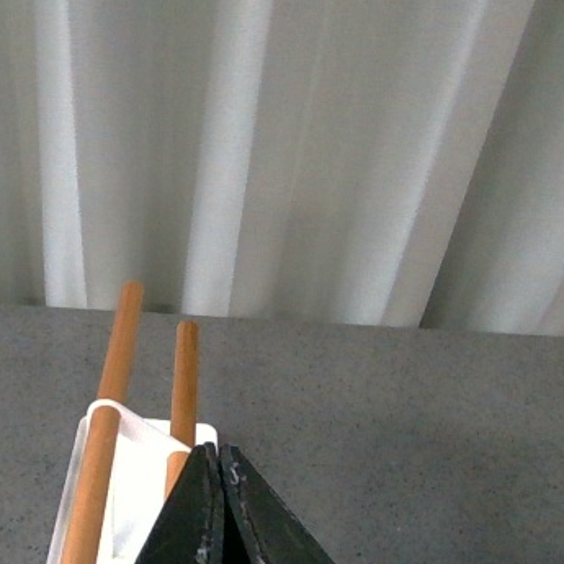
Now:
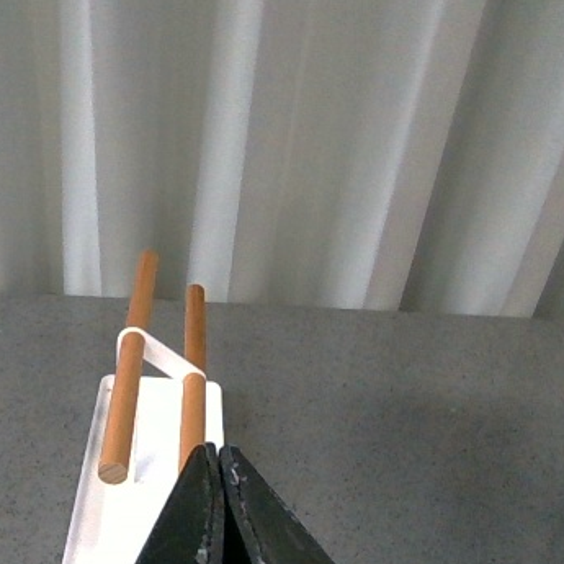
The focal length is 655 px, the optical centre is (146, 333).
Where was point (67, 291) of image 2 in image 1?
[49, 302]
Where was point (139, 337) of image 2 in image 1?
[113, 411]
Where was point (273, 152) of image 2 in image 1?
[283, 152]
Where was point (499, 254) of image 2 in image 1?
[537, 268]
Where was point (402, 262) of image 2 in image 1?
[427, 275]
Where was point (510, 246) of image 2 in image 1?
[551, 259]
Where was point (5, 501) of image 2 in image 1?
out of view
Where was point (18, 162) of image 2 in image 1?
out of view
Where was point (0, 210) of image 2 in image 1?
out of view
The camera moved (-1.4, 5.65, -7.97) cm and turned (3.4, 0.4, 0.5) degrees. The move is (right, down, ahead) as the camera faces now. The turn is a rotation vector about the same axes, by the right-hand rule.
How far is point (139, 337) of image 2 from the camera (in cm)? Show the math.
Same point in image 1: (113, 411)
Lens distortion: small
With the camera's turn undone = (113, 411) rotated by (-3.4, -0.4, -0.5) degrees = (109, 451)
Shift in y = 451 - 337 = 114 px
Pixels from centre = 451 - 333 = 118 px
Depth = (focal length · move down - pixels from centre · move ahead) / shift = (655 · 5.65 - 118 · (-7.97)) / 114 = (3700.75 - (-940.46)) / 114 = 4641.21 / 114 = 40.7 cm
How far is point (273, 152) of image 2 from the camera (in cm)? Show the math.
Same point in image 1: (283, 152)
Lens distortion: small
With the camera's turn undone = (283, 152) rotated by (-3.4, -0.4, -0.5) degrees = (275, 192)
Shift in y = 192 - 152 = 40 px
Pixels from centre = 192 - 333 = -141 px
Depth = (focal length · move down - pixels from centre · move ahead) / shift = (655 · 5.65 - (-141) · (-7.97)) / 40 = (3700.75 - 1123.77) / 40 = 2576.98 / 40 = 64.4 cm
